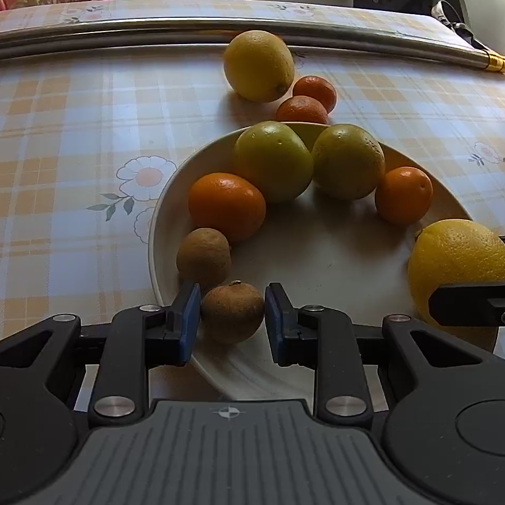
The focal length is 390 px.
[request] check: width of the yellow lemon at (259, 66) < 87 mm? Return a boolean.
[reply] True
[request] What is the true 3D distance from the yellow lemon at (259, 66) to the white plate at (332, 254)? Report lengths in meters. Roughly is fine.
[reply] 0.15 m
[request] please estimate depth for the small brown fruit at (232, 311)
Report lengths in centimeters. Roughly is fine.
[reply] That's 14 cm.
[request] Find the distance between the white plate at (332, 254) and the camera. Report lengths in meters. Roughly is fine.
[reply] Looks like 0.22 m.
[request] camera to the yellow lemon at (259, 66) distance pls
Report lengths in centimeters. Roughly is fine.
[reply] The camera is 28 cm from the yellow lemon at (259, 66).
